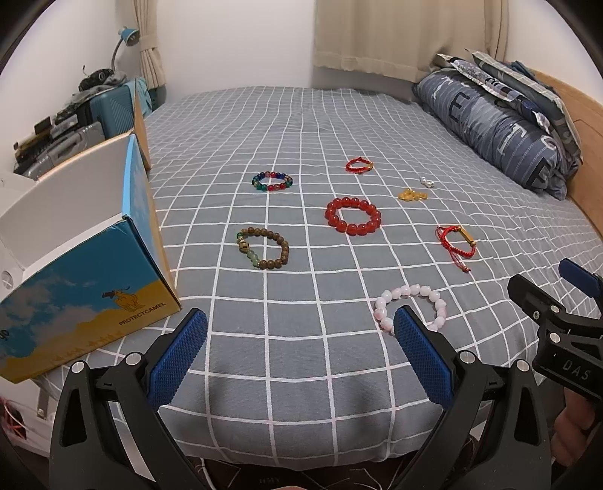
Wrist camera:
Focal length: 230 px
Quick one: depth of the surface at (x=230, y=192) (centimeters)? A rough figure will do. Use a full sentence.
The surface at (x=230, y=192) has a depth from the camera of 34 cm.
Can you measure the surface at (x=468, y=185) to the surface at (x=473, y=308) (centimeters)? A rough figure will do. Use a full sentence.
The straight-line distance between the surface at (x=468, y=185) and the surface at (x=473, y=308) is 38 cm.
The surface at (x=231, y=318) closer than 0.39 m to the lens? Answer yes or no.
Yes
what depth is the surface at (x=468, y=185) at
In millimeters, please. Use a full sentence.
The distance from the camera to the surface at (x=468, y=185) is 426 mm.
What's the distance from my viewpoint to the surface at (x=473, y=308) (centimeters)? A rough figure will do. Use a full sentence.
The range from the camera to the surface at (x=473, y=308) is 20 cm.
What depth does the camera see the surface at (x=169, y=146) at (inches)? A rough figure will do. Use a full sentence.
From where the picture was taken, the surface at (x=169, y=146) is about 22 in away.
